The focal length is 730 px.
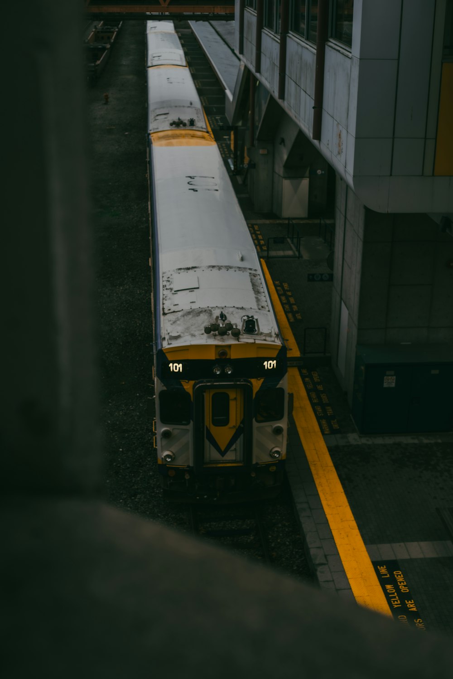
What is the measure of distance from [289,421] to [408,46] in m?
8.30

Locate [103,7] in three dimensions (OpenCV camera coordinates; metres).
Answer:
(-4.96, -13.40, 29.52)

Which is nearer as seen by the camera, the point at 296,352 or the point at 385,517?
the point at 385,517

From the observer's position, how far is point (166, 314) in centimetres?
1248

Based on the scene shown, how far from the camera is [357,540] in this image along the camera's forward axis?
1268cm

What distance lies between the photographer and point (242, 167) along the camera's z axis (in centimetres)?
3603

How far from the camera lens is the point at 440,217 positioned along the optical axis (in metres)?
12.8

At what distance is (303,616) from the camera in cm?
94

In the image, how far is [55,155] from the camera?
95cm

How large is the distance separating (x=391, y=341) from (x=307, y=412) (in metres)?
2.51

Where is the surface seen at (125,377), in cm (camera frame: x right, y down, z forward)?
(-248, 94, 1794)

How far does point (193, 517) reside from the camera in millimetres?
13336

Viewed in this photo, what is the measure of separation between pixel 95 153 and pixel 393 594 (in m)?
33.3

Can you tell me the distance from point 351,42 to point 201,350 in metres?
6.05

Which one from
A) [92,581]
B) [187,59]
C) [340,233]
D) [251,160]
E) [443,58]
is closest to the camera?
[92,581]

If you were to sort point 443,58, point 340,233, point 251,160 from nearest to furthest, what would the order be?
point 443,58 → point 340,233 → point 251,160

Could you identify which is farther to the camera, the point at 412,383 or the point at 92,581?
the point at 412,383

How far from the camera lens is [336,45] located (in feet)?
44.4

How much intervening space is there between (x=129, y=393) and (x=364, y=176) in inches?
312

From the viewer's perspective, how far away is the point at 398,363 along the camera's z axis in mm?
15172

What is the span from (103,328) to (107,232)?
29.5 feet

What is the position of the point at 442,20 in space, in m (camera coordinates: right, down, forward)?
(3.33, -4.91, 11.27)
